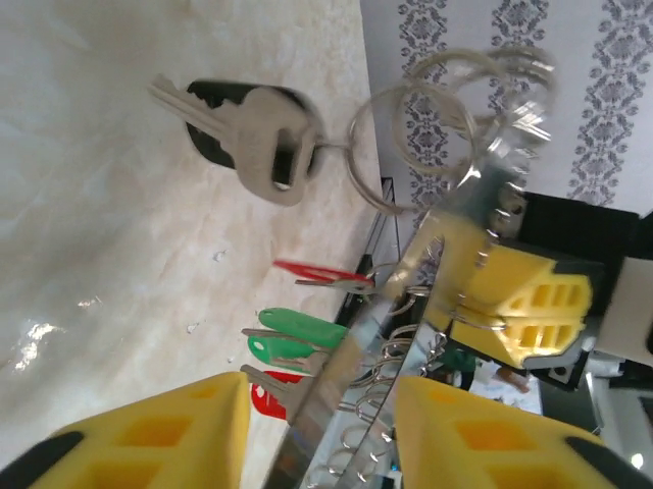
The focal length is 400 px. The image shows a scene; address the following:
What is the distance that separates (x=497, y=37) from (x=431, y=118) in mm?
152

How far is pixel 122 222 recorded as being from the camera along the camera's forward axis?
0.658ft

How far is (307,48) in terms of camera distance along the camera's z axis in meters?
0.393

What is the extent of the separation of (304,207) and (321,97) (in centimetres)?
12.6

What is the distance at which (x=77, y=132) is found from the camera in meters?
0.175

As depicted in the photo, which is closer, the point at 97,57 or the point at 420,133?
the point at 97,57

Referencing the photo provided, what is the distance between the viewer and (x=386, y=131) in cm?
72.1

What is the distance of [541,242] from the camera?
21.8 centimetres

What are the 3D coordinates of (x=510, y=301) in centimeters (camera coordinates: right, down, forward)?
(7.7, 2.1, 16.0)

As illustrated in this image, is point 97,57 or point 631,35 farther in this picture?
point 631,35

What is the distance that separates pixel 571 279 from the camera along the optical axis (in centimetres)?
17.3

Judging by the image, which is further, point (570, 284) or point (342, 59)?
point (342, 59)

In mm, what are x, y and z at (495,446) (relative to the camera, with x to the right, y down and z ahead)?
(32, 36, 72)

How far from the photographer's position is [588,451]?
61mm

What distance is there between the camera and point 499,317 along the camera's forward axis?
162mm

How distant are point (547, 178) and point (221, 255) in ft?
2.040

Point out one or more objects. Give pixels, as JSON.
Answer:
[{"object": "green-tagged key", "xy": [296, 331]}, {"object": "black-tagged key", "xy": [255, 132]}]

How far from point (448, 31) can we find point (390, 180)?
0.272m
